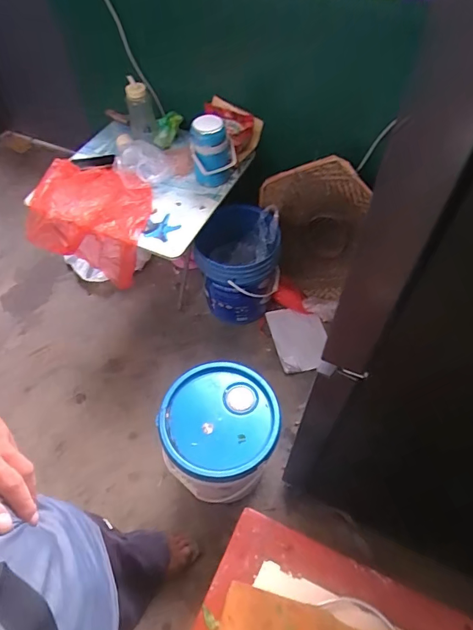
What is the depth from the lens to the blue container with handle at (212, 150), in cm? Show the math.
Opposite edges: (205, 114), (217, 187)
Real size across the view: about 26.0 cm
Size in the image = sqrt((217 - 205)^2 + (187 - 114)^2) = 74 px
Focal length: about 420 px
Distance = focal length * real size / size in the image = 420 * 26.0 / 74 = 147.6 cm
